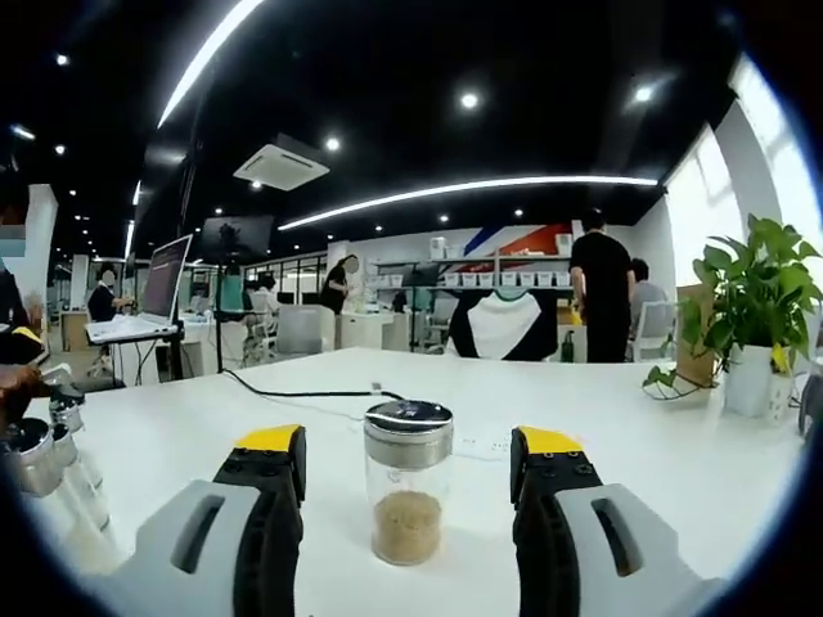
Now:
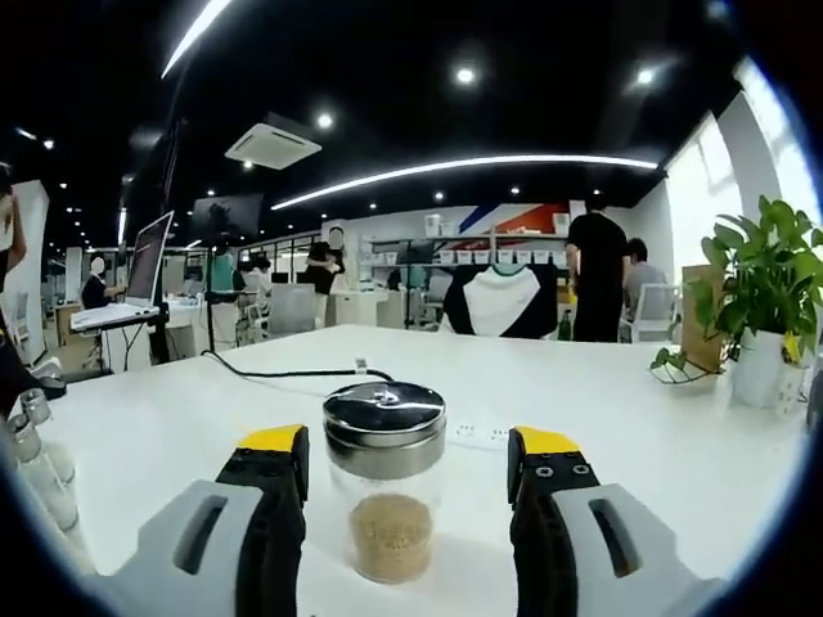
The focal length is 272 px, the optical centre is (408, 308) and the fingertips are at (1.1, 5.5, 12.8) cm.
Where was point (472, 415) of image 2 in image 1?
[474, 430]
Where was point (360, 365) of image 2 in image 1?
[375, 388]
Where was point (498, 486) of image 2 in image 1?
[499, 491]
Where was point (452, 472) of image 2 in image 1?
[456, 477]
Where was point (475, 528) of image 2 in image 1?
[477, 524]
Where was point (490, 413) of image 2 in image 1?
[491, 428]
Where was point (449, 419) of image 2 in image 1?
[455, 429]
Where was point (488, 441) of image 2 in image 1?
[488, 452]
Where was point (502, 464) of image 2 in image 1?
[503, 469]
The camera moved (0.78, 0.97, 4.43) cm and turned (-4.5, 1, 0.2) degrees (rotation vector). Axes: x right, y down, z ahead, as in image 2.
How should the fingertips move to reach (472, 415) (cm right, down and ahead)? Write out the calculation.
Match in image 1: (474, 430)
Lens distortion: too large to triangulate
Depth by eye ≈ 33.3 cm
Right of the camera ≈ 8.5 cm
Down from the camera ≈ 14.2 cm
From the fingertips = (right, down, depth) - fingertips = (8.5, 14.2, 33.3) - (1.1, 5.5, 12.8) = (7.4, 8.7, 20.5) cm
Between the fingers? no
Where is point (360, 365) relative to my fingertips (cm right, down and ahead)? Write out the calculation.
Match in image 1: (375, 388)
Lens distortion: small
With the camera's turn undone = (375, 388) rotated by (4.5, -1, -0.2) degrees = (371, 366)
Parallax in x = 371 - 360 = 11 px
Pixels from centre = 371 - 408 = -37 px
Depth = (focal length * move right - pixels from centre * move ahead) / parallax = (272 * 0.78 - (-37) * 4.43) / 11 = (212.16 - (-163.91)) / 11 = 376.07 / 11 = 34.2 cm
Right of the camera ≈ -6.1 cm
Down from the camera ≈ 7.4 cm
From the fingertips = (right, down, depth) - fingertips = (-6.1, 7.4, 34.2) - (1.1, 5.5, 12.8) = (-7.2, 1.9, 21.4) cm
Between the fingers? no
